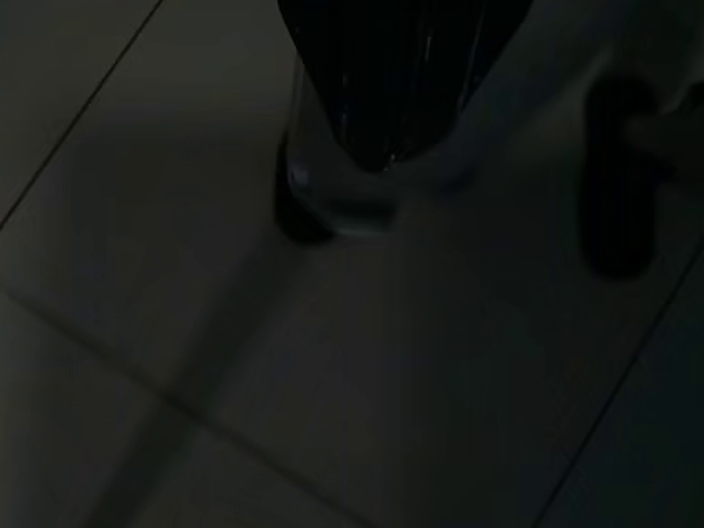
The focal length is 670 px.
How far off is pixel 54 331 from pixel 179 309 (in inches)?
4.99

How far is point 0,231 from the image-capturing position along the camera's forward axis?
646 millimetres

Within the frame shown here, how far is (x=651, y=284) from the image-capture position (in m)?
0.653

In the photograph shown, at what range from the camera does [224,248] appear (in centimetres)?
64.7

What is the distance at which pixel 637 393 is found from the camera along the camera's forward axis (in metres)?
0.653

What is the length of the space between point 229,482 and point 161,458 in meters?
0.070

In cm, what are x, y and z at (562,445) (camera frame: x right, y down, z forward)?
(20.3, 17.5, 65.2)

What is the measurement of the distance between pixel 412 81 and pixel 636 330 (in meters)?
0.639

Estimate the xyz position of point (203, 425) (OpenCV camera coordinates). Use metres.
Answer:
(-0.145, 0.156, 0.644)

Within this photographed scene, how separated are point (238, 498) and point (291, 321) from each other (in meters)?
0.179

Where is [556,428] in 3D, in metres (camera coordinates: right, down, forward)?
(0.196, 0.159, 0.652)

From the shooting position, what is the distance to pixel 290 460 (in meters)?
0.645

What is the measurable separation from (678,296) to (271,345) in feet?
1.307

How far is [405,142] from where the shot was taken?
90 millimetres

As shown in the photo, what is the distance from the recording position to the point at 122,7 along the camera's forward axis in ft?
2.154

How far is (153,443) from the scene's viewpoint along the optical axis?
2.111 feet

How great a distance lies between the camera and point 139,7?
656 millimetres

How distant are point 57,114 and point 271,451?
40.0 cm
